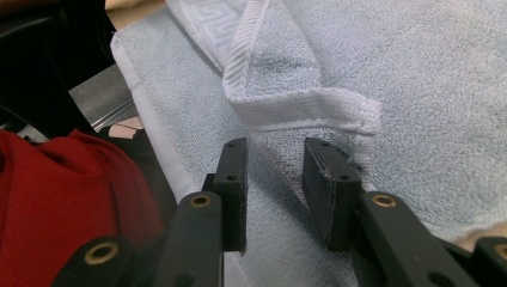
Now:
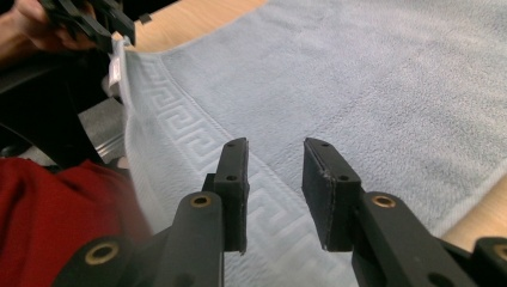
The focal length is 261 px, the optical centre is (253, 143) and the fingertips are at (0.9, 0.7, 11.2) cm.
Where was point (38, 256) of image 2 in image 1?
[17, 236]
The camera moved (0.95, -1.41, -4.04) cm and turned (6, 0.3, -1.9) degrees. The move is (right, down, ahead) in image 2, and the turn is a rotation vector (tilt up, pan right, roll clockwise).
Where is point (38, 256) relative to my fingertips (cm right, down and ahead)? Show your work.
Match in image 1: (17, 236)
Lens distortion: small
Corrected for the turn = (17, 236) rotated by (-6, -0.3, 1.9) degrees = (1, 260)
Disparity in x = 1 − 38 = -37 px
Pixels from centre = 1 − 253 = -252 px
Depth = (focal length × move right − pixels from centre × move ahead) ÷ disparity = (261 × 0.95 − (-252) × (-4.04)) ÷ (-37) = (247.95 − 1018.08) ÷ (-37) = -770.13 ÷ (-37) = 20.8 cm
Right of the camera ≈ -17.2 cm
Down from the camera ≈ 9.2 cm
Offset = (right, down, depth) − fingertips = (-17.2, 9.2, 20.8) − (0.9, 0.7, 11.2) = (-18.1, 8.5, 9.6) cm
Between the fingers? no
